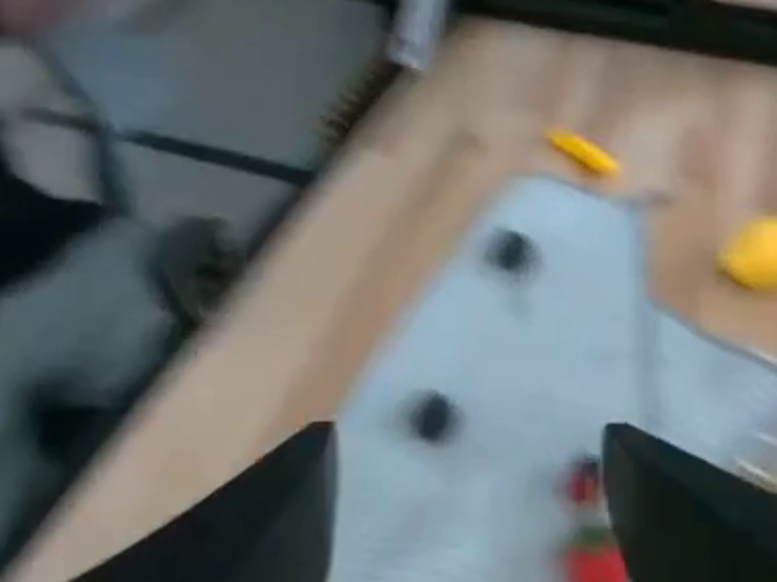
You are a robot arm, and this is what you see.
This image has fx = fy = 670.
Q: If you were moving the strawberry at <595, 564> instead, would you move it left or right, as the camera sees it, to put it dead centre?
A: left
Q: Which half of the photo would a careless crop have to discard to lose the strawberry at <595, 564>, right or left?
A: right
